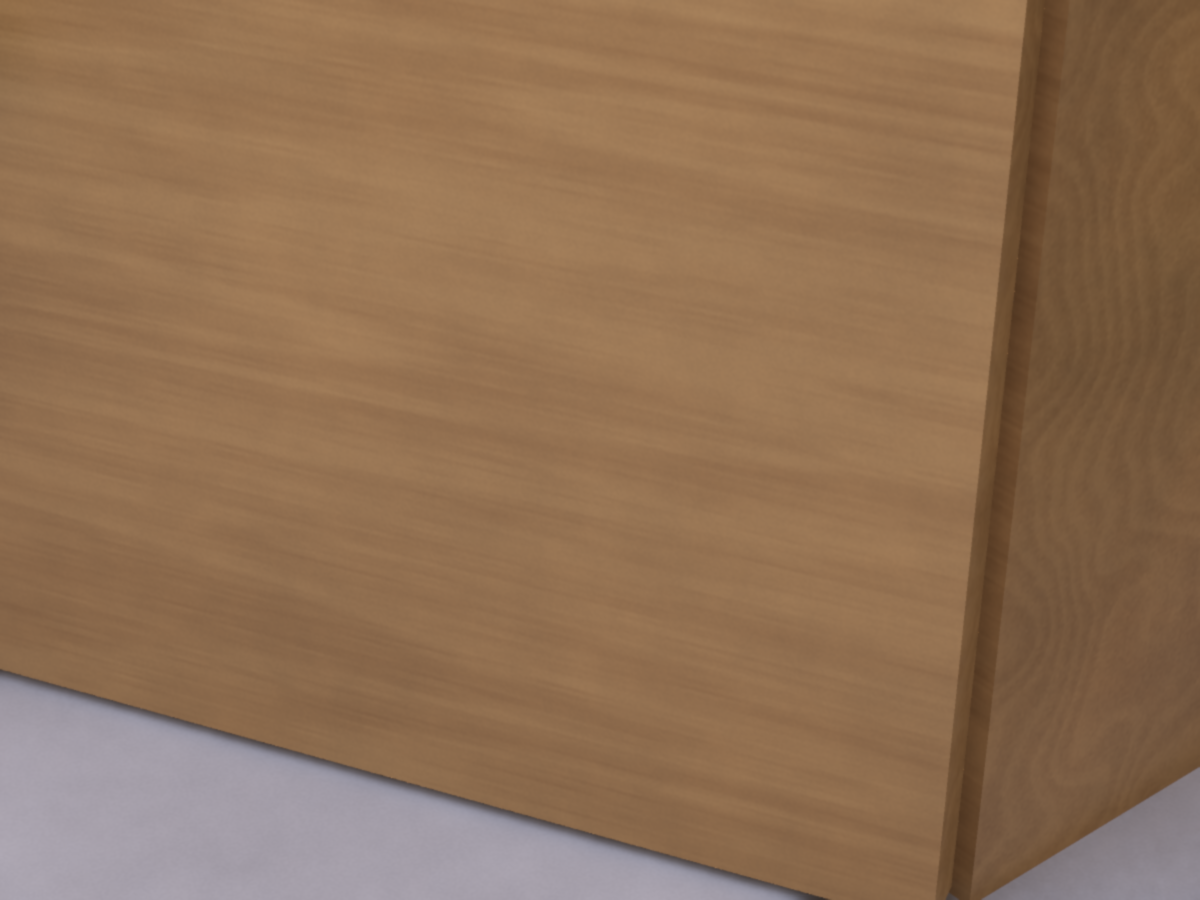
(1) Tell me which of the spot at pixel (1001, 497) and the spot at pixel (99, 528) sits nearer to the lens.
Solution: The spot at pixel (1001, 497)
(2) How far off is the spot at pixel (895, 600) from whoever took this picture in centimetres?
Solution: 51.9 cm
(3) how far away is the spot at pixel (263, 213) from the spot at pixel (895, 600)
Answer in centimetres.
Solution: 14.6 cm
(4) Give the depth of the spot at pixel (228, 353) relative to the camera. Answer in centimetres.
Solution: 55.4 cm
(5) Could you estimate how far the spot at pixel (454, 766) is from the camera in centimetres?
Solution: 58.6 cm
